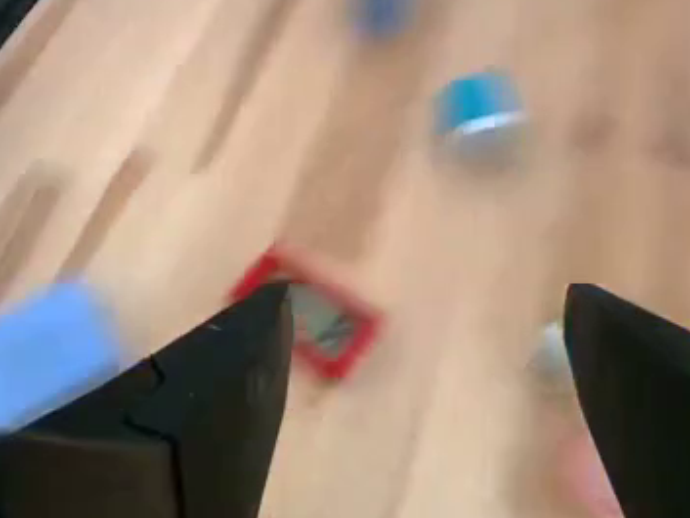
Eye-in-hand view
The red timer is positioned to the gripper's left.
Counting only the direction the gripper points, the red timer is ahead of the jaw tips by one hundred forty-eight millimetres.
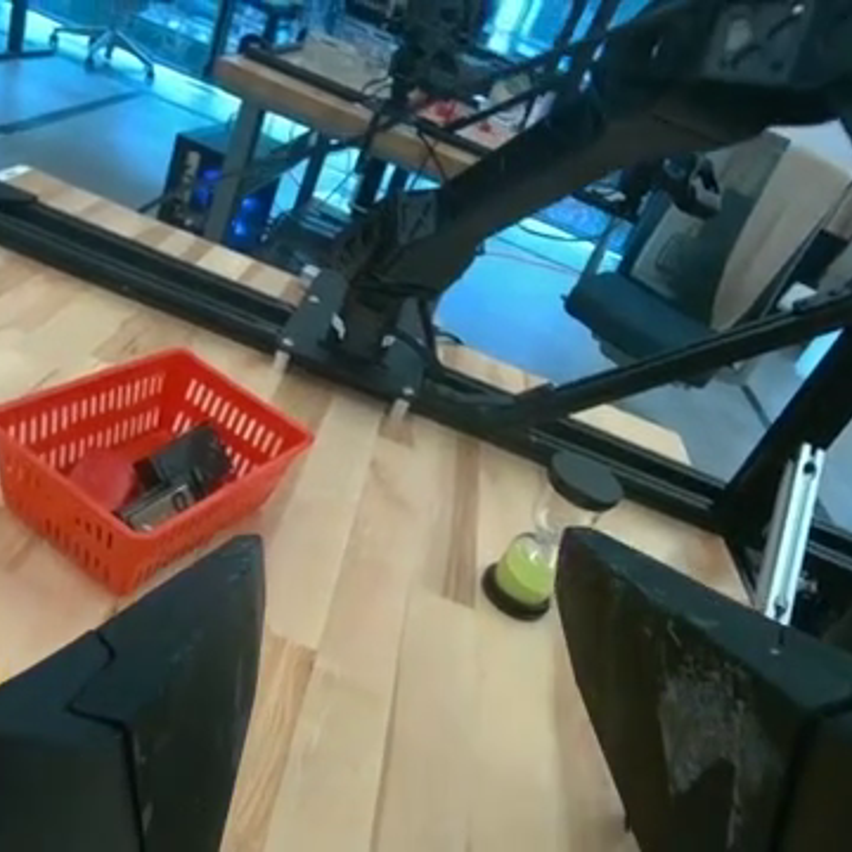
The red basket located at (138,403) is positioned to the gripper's left.
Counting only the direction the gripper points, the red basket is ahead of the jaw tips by three hundred fifty-nine millimetres.
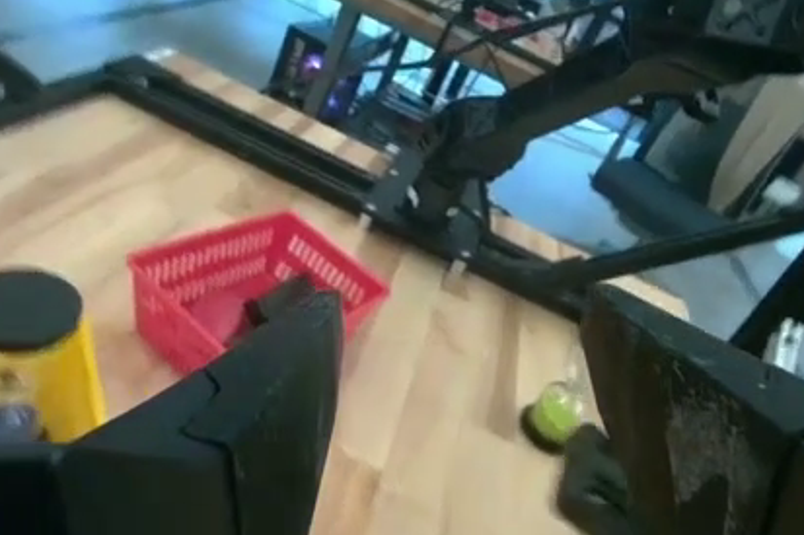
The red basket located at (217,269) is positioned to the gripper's left.
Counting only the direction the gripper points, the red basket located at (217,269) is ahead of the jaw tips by three hundred twenty millimetres.
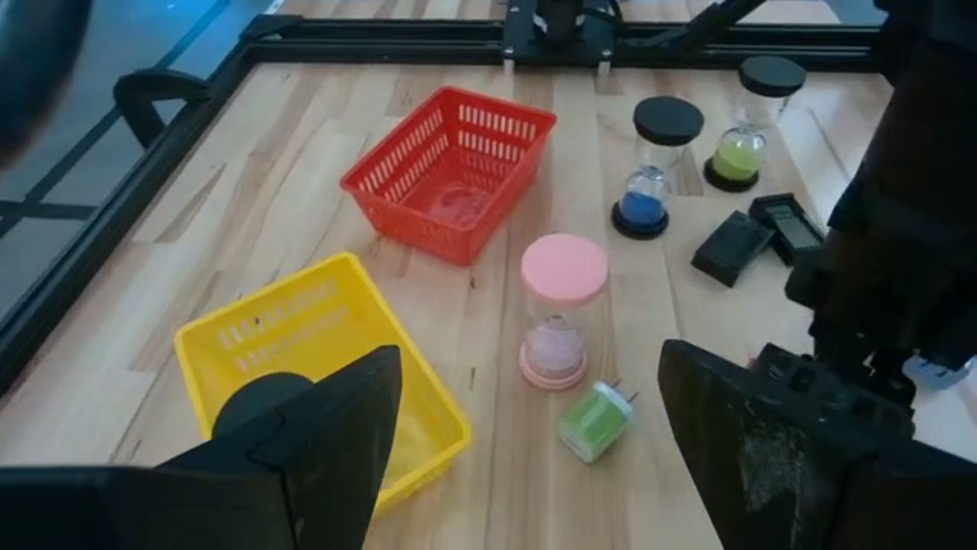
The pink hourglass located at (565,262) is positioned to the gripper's right.
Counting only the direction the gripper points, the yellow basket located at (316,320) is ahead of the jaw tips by two hundred four millimetres.
